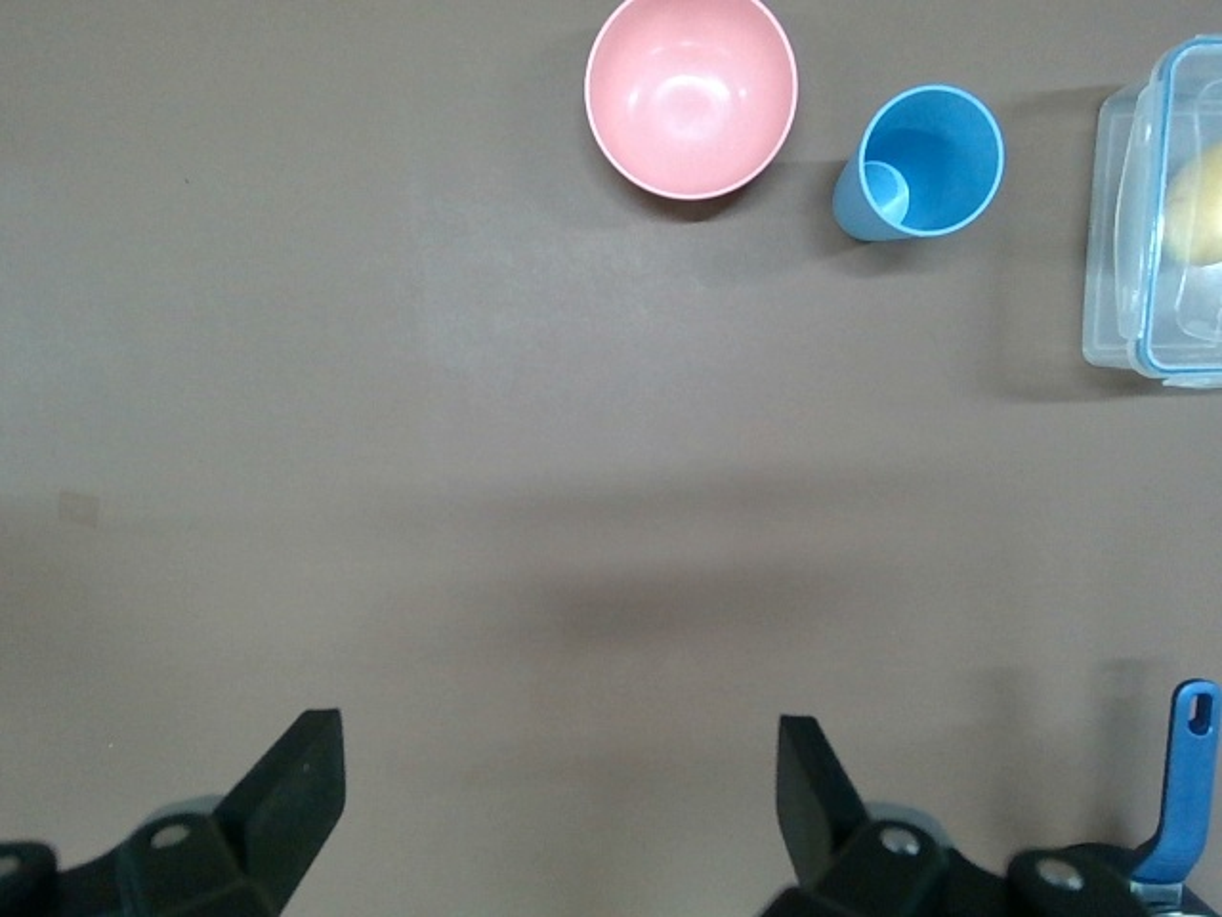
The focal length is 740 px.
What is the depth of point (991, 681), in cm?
57.1
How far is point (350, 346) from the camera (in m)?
0.544
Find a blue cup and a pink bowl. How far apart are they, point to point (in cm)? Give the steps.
Blue cup: at (923, 165), depth ≈ 49.1 cm
Pink bowl: at (688, 92), depth ≈ 50.5 cm
Offset in the image plane ≈ 16.5 cm
Depth offset = 50.5 − 49.1 = 1.4 cm
Total distance = √(offset in the image plane² + depth offset²) = √(16.5² + 1.4²) = 16.6 cm
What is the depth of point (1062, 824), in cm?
58.6
